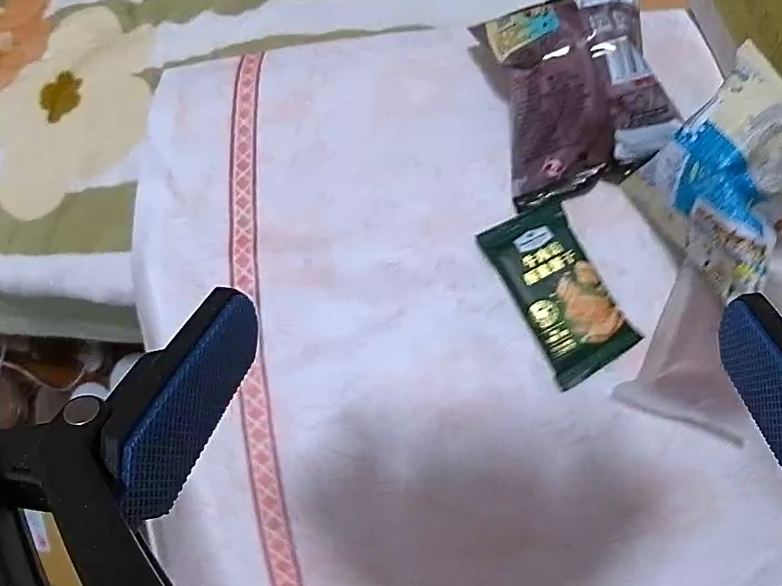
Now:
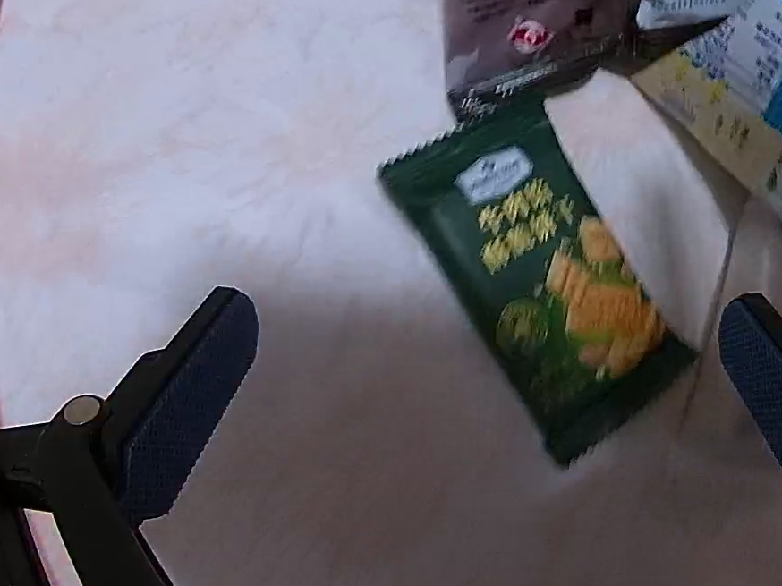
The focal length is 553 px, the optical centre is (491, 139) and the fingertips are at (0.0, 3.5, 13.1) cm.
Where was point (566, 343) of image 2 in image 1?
[566, 324]
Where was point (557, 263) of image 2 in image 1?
[562, 283]
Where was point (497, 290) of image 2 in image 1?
[531, 296]
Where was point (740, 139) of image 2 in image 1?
[669, 219]
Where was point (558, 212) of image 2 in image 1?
[565, 258]
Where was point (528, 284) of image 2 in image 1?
[546, 293]
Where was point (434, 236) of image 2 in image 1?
[502, 269]
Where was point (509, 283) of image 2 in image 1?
[537, 292]
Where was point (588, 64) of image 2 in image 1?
[589, 180]
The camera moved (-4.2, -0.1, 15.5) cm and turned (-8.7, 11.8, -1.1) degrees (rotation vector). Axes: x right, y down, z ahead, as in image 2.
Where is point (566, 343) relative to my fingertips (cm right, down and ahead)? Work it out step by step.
In image 1: (566, 324)
Lens distortion: small
Corrected for the turn = (566, 324) rotated by (8.7, -11.8, 1.1) degrees = (448, 234)
Parallax in x = 448 - 566 = -118 px
Pixels from centre = 448 - 491 = -43 px
Depth = (focal length * move right - pixels from centre * move ahead) / parallax = (553 * (-4.2) - (-43) * 15.5) / (-118) = (-2322.6 - (-666.5)) / (-118) = -1656.1 / (-118) = 14.0 cm
Right of the camera ≈ 2.0 cm
Down from the camera ≈ 5.5 cm
Offset = (right, down, depth) - fingertips = (2.0, 5.5, 14.0) - (0.0, 3.5, 13.1) = (2.0, 2.0, 0.9) cm
Between the fingers? no
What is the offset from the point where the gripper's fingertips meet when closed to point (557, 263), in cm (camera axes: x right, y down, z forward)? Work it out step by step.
In image 1: (562, 283)
Lens distortion: small
Corrected for the turn = (562, 283) rotated by (8.7, -11.8, 1.1) degrees = (445, 196)
Parallax in x = 445 - 557 = -112 px
Pixels from centre = 445 - 491 = -46 px
Depth = (focal length * move right - pixels from centre * move ahead) / parallax = (553 * (-4.2) - (-46) * 15.5) / (-112) = (-2322.6 - (-713)) / (-112) = -1609.6 / (-112) = 14.4 cm
Right of the camera = (x - centre x) * depth / focal length = (557 - 491) * 14.4 / 553 = 1.7 cm
Down from the camera = (y - centre y) * depth / focal length = (263 - 139) * 14.4 / 553 = 3.2 cm
Offset = (right, down, depth) - fingertips = (1.7, 3.2, 14.4) - (0.0, 3.5, 13.1) = (1.7, -0.3, 1.3) cm
Between the fingers? maybe
